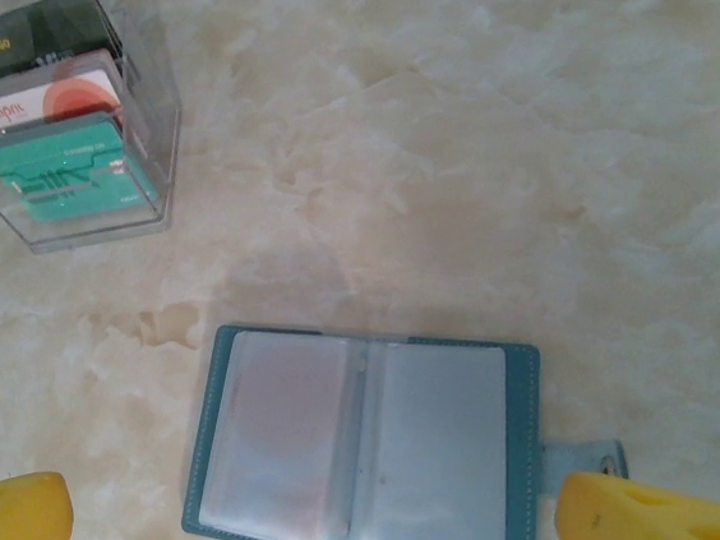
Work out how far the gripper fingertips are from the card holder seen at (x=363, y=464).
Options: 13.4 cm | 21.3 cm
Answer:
13.4 cm
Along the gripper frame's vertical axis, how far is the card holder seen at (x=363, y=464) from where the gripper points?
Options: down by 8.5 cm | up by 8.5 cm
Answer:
down by 8.5 cm
